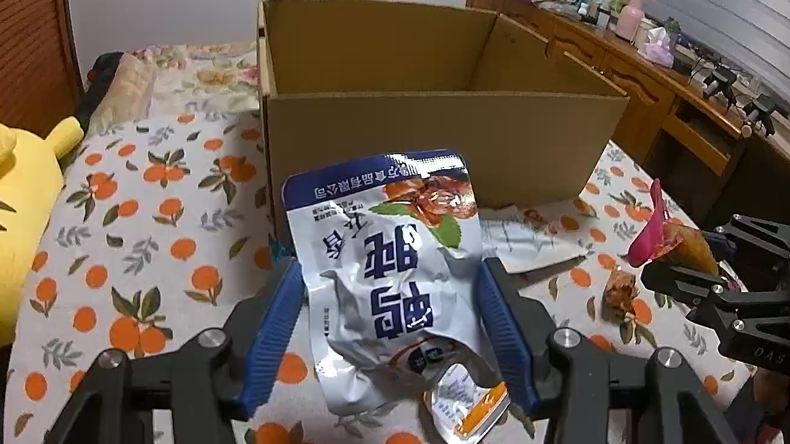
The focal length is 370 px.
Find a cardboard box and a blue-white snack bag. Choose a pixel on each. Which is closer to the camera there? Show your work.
Cardboard box: pixel (353, 76), depth ≈ 43.4 cm
Blue-white snack bag: pixel (387, 233), depth ≈ 11.5 cm
Comparison: 11.5 < 43.4
Closer to the camera: blue-white snack bag
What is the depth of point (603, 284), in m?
0.265
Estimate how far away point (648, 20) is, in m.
1.280
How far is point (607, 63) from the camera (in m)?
1.331
